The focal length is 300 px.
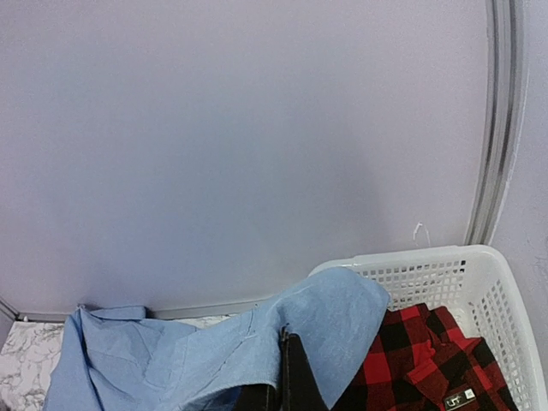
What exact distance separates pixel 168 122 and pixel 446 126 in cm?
32.0

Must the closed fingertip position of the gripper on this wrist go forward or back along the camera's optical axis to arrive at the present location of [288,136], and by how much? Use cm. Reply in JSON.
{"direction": "forward", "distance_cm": 22.0}

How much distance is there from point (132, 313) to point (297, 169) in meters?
0.439

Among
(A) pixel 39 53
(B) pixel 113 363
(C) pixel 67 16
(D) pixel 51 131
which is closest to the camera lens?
(C) pixel 67 16

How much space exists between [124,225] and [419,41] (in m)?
0.442

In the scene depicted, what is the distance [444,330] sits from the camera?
31.8cm

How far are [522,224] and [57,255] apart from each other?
2.458 feet

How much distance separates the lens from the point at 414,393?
25.9 centimetres

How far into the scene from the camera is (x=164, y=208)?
14.83 inches

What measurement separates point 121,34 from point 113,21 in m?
0.017

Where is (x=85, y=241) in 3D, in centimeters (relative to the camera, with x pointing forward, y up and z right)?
(42.3, -6.4, -30.1)

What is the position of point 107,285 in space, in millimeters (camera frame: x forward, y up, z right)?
(494, -157, -305)

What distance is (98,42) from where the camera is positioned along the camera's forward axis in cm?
24.3

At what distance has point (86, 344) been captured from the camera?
1.491ft

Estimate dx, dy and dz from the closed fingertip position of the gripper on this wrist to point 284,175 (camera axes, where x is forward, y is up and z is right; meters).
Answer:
(0.251, 0.084, 0.019)

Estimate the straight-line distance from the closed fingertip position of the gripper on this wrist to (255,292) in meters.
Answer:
0.403

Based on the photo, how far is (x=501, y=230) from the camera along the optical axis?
1.112ft

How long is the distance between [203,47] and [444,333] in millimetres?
442

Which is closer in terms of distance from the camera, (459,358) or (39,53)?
(39,53)

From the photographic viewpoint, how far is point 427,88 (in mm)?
272

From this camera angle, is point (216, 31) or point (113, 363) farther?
point (113, 363)

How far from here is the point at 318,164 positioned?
0.334 m

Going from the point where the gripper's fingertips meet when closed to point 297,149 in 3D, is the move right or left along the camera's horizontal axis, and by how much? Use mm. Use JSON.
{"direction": "right", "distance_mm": 33}

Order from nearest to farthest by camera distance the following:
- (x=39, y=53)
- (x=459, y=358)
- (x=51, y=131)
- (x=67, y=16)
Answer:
(x=67, y=16), (x=39, y=53), (x=459, y=358), (x=51, y=131)

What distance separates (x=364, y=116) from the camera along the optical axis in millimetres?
297

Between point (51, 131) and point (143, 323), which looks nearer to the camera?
point (51, 131)

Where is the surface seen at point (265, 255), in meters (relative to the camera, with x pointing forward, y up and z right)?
(0.426, -0.076, -0.002)
